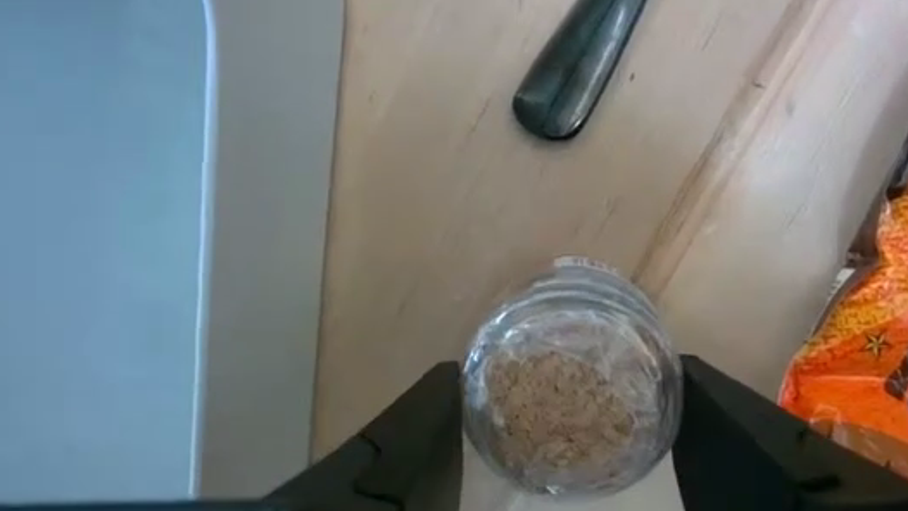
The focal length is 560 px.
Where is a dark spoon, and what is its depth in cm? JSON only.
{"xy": [584, 54], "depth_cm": 13.5}
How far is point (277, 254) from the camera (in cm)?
12.6
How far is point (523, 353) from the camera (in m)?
0.088
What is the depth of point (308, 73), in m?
0.128
